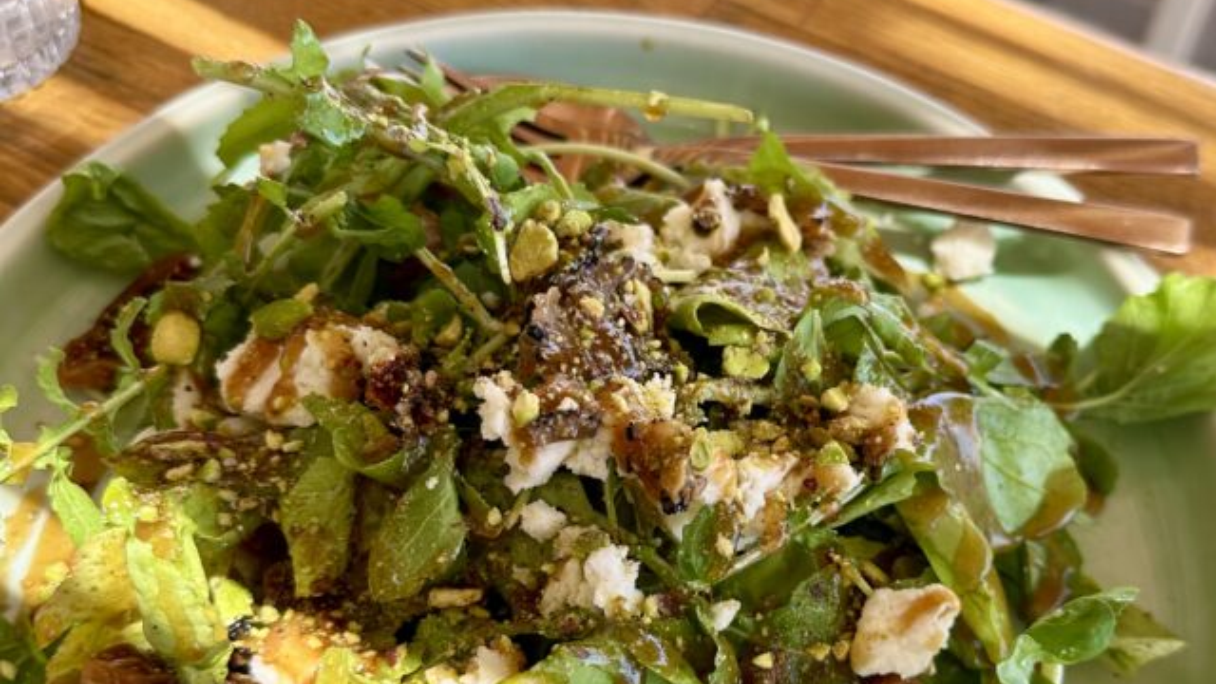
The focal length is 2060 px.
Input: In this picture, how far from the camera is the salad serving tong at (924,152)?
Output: roughly 0.532 m
